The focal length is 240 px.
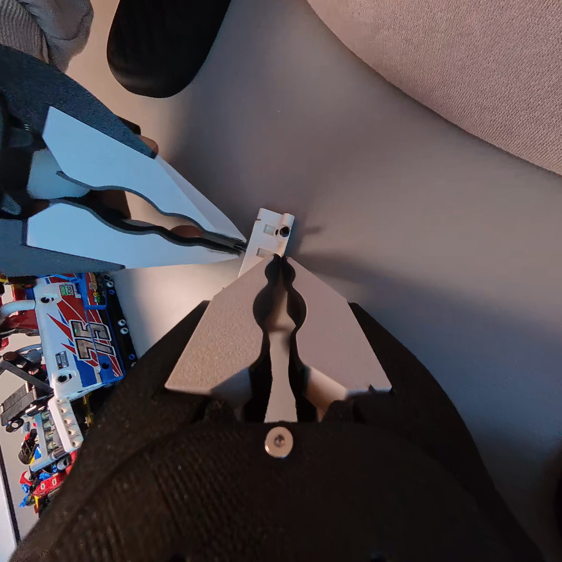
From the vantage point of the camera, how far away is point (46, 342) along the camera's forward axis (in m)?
0.171

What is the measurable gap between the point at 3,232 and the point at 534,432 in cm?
25.2

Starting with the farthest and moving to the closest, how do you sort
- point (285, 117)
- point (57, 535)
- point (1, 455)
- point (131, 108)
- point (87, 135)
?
point (1, 455) > point (131, 108) > point (285, 117) > point (87, 135) > point (57, 535)

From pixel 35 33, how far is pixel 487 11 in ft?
0.744

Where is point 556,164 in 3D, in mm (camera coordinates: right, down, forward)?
(123, -52, 105)

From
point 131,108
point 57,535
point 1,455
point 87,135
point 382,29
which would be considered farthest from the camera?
point 1,455

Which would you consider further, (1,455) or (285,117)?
(1,455)

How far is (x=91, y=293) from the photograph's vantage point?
0.202 meters

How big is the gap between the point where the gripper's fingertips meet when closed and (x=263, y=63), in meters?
0.153

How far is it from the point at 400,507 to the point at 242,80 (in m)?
0.250

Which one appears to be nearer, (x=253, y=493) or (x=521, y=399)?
(x=253, y=493)

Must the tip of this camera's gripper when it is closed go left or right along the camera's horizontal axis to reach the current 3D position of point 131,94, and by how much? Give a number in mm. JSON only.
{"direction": "left", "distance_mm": 152}

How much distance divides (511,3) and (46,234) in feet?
0.709

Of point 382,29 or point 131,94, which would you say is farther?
point 131,94

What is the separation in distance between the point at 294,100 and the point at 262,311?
0.509 feet

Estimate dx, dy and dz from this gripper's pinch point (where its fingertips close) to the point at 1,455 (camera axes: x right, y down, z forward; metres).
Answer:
(-0.318, 0.213, 0.116)

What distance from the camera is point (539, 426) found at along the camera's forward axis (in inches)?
4.00

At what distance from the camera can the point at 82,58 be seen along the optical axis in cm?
28.3

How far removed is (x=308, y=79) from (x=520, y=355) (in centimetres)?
20.2

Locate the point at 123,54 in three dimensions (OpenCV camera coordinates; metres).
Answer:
(-0.146, -0.210, 0.219)

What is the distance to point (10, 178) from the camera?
0.342ft

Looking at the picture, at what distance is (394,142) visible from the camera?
0.137m

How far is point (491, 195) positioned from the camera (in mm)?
116

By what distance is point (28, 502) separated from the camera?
0.231 meters

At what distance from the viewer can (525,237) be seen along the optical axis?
110mm

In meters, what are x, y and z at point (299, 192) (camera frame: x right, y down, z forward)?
(0.012, -0.059, 0.157)

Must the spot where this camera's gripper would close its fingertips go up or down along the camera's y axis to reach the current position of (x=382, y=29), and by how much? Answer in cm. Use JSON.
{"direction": "up", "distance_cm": 12.0}
